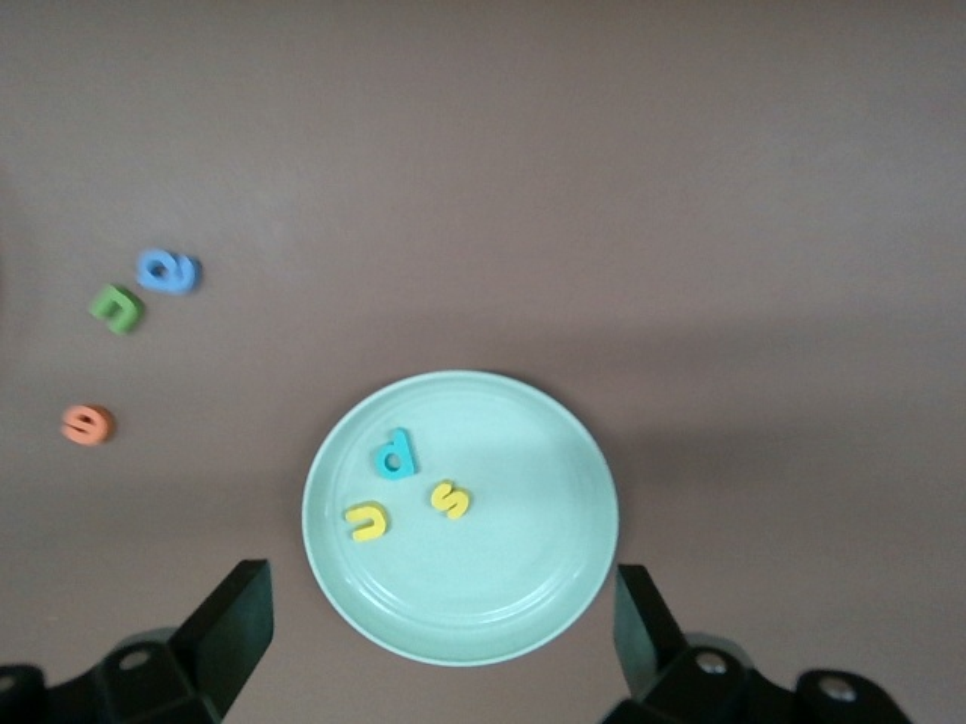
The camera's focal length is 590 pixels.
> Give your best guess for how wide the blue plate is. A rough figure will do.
20 centimeters
